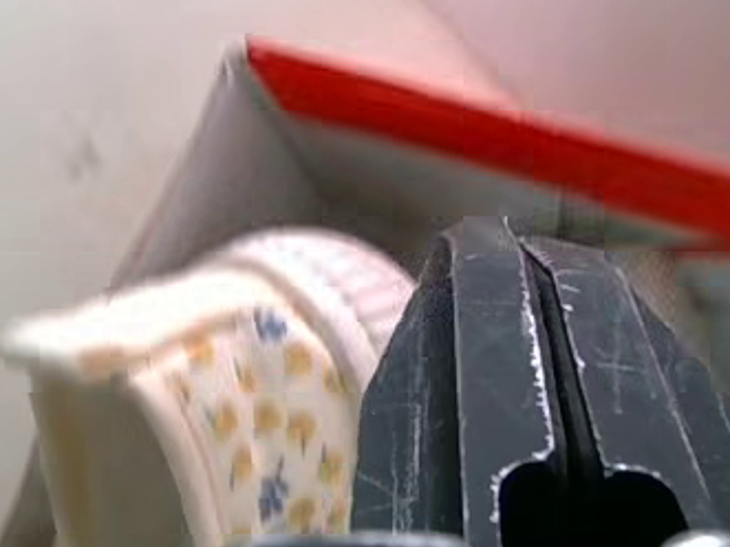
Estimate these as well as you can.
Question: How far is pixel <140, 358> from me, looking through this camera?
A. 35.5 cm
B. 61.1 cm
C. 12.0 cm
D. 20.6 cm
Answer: C.

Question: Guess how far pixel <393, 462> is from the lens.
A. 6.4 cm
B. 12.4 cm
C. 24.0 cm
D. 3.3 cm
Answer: A.

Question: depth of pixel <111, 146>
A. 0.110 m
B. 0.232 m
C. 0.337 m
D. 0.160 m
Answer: B.

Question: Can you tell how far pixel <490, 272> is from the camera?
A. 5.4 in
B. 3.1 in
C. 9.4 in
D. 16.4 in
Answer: B.

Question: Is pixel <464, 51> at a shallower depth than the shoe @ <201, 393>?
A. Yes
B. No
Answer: B.

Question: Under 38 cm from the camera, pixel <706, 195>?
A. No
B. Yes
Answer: B.

